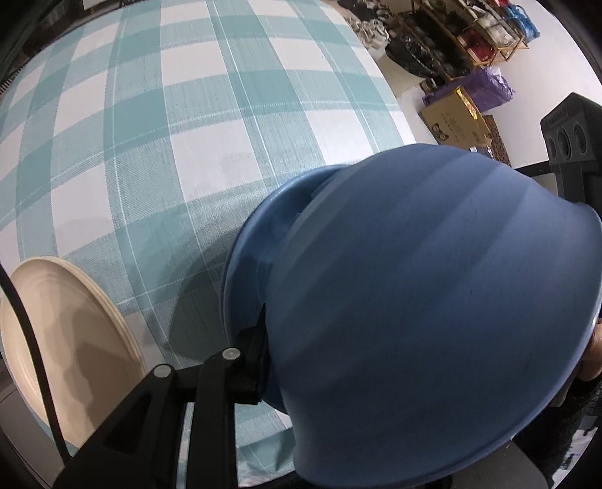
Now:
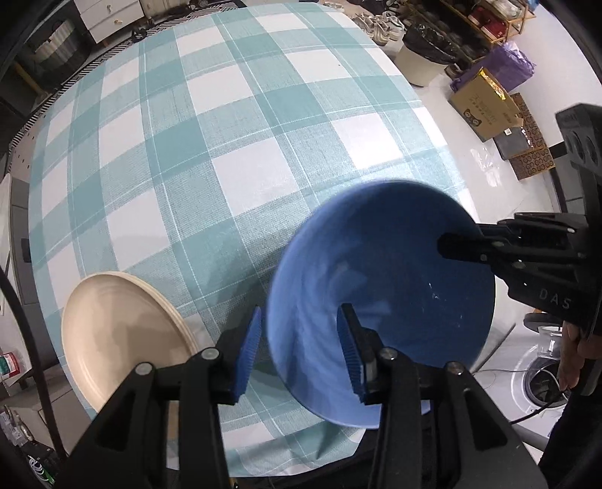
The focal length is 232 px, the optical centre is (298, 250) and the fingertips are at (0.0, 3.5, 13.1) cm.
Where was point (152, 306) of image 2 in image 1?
[90, 301]
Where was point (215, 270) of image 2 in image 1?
[160, 262]
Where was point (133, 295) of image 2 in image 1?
[71, 287]
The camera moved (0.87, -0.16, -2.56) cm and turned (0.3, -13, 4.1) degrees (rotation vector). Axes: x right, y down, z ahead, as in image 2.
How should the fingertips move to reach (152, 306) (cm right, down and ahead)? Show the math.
Match in image 1: (90, 301)
Lens distortion: too large to triangulate
Depth ≈ 18.9 cm
Right of the camera ≈ -14.3 cm
Down from the camera ≈ 5.5 cm
Offset = (right, down, depth) - fingertips = (-14.3, 5.5, 18.9) - (0.0, 3.5, 13.1) = (-14.3, 2.0, 5.8) cm
Between the fingers? no
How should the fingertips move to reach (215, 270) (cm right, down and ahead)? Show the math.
Match in image 1: (160, 262)
Lens distortion: too large to triangulate
Depth ≈ 21.9 cm
Right of the camera ≈ -8.3 cm
Down from the camera ≈ 2.0 cm
Offset = (right, down, depth) - fingertips = (-8.3, 2.0, 21.9) - (0.0, 3.5, 13.1) = (-8.3, -1.5, 8.8) cm
Between the fingers? no
